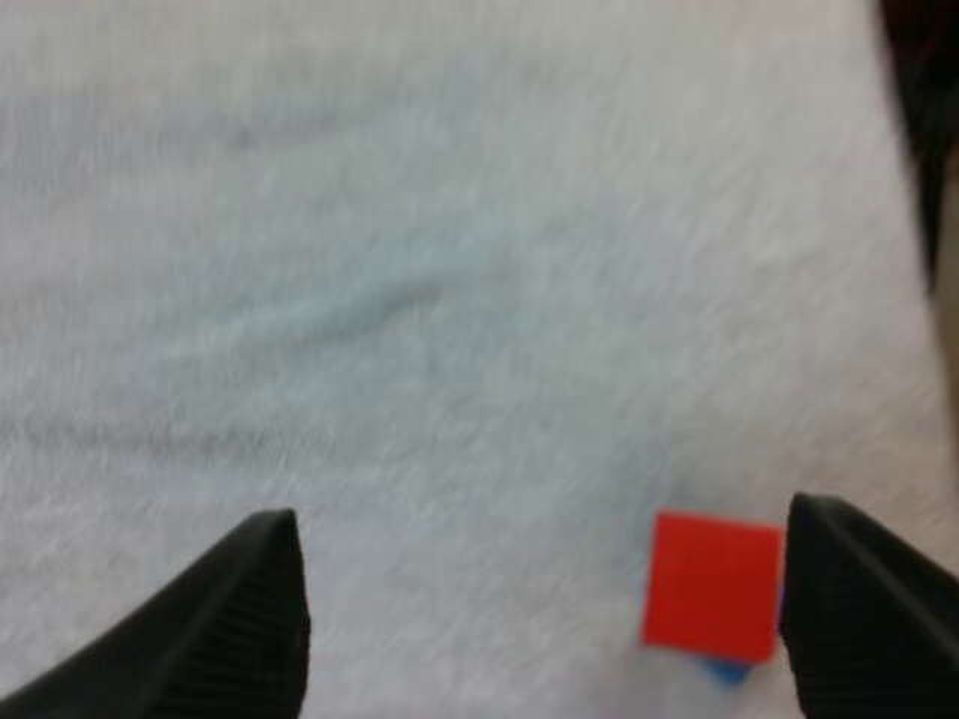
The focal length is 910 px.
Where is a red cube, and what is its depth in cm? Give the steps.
Position in the image: (715, 586)
Opposite edges: (705, 655), (722, 520)
Size in the image = sqrt((722 - 705)^2 + (655 - 520)^2) = 136 px
True size ≈ 4.2 cm
Distance from the camera = focal length * true size / size in the image = 910 * 4.2 / 136 = 28.1 cm
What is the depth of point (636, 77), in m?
0.431
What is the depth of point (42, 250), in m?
0.437
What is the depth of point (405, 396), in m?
0.397
